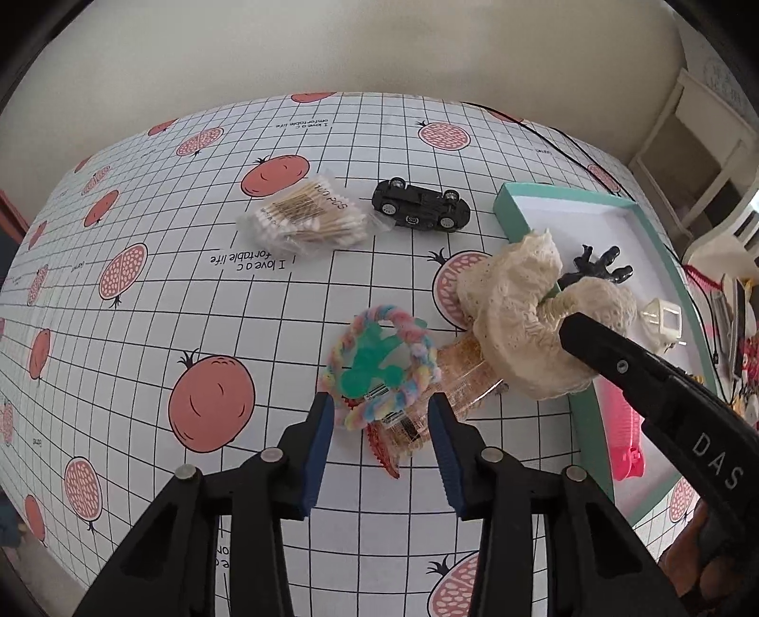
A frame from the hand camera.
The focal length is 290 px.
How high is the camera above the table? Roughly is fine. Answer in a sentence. It's 175 mm up.
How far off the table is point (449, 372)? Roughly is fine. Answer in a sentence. Its height is 22 mm.
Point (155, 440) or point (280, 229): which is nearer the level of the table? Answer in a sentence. Point (155, 440) is lower.
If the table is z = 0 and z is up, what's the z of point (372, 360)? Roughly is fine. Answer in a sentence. It's 28 mm up.
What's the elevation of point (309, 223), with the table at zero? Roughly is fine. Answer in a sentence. Its height is 33 mm.
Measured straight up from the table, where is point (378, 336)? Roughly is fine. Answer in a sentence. Its height is 28 mm.
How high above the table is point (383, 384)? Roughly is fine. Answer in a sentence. Its height is 28 mm.
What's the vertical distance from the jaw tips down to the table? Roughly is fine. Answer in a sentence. The drop is 41 mm.
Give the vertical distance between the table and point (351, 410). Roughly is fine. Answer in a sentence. It's 18 mm up.
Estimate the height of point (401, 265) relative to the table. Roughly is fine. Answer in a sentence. It's 0 mm up.
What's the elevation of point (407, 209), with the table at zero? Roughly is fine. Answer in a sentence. Its height is 23 mm.
